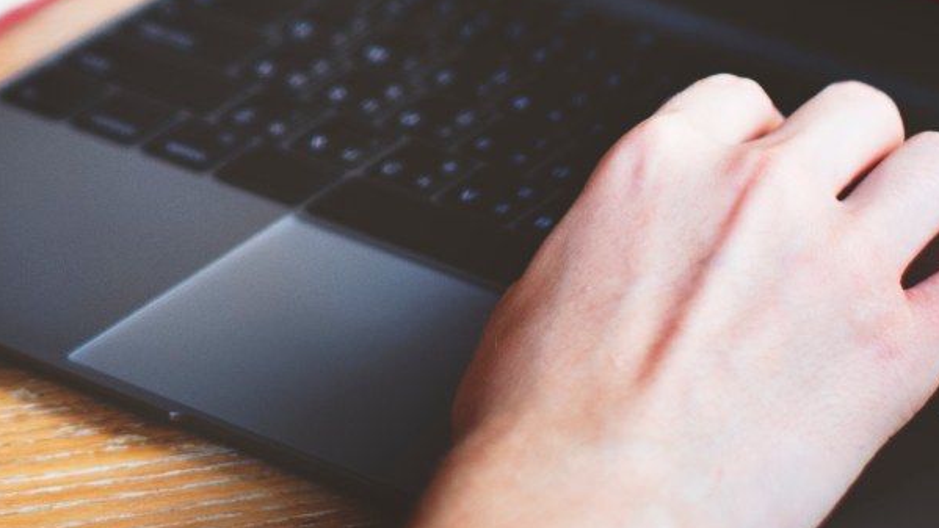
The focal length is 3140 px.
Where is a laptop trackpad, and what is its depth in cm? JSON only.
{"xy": [309, 348], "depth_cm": 56.4}
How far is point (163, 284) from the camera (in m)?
0.58
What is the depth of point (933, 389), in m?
0.53
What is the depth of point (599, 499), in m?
0.50
